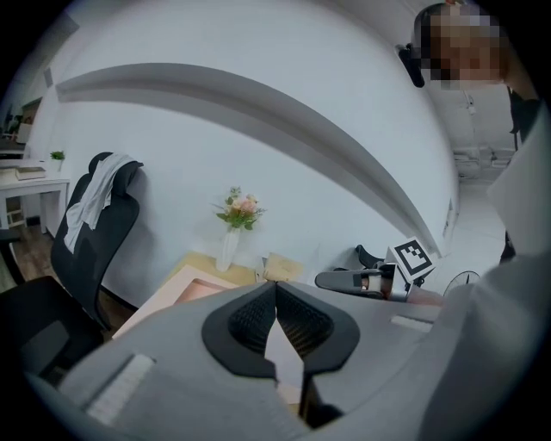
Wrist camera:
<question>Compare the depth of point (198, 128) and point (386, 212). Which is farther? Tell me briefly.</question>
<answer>Point (386, 212) is the more distant one.</answer>
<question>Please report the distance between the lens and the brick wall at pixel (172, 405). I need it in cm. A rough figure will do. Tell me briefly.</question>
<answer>I'd need a view that shows the brick wall, and this one doesn't.</answer>
